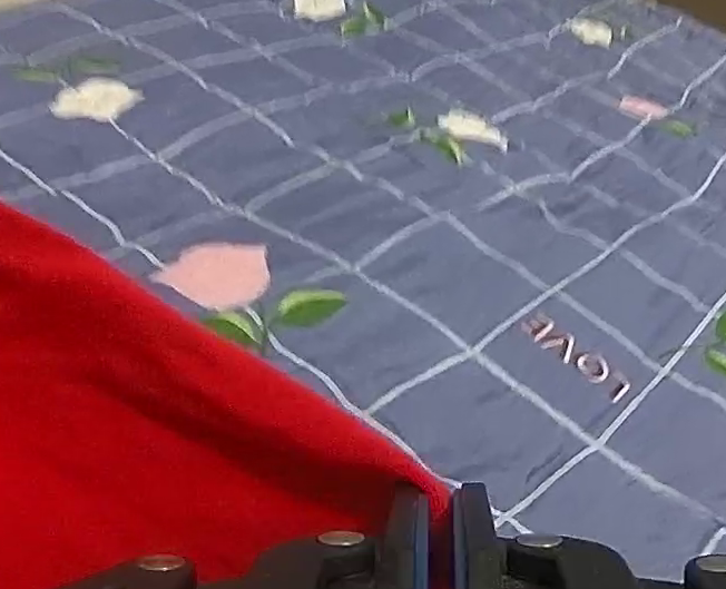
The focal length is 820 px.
What's the distance between the point at [452, 461] and the point at [581, 200]?
A: 12.2 centimeters B: 6.4 centimeters C: 23.2 centimeters D: 44.4 centimeters
C
How far do you reckon the point at [638, 177] is from the point at [570, 272]?
A: 6.7 centimeters B: 31.3 centimeters C: 14.5 centimeters D: 3.1 centimeters
C
nearer the camera? the point at [570, 272] or the point at [638, 177]
A: the point at [570, 272] B: the point at [638, 177]
A
Between the point at [532, 378] and the point at [457, 158], which is nearer the lens?
A: the point at [457, 158] B: the point at [532, 378]
B
From this vantage point, how far off is the point at [452, 461]?
A: 30.5 centimeters B: 19.6 centimeters
A
Compute the depth of the point at [39, 111] in camera coordinates.
A: 42.2 centimeters B: 26.8 centimeters
A
Range to the point at [581, 200]?
A: 48.1 centimeters B: 29.8 centimeters C: 18.5 centimeters D: 11.5 centimeters
A
